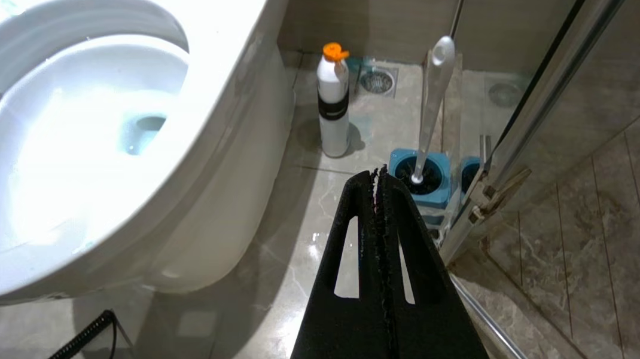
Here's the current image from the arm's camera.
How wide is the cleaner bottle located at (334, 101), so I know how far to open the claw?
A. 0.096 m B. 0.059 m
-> B.
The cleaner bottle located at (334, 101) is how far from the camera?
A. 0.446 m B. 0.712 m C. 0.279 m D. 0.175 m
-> B.
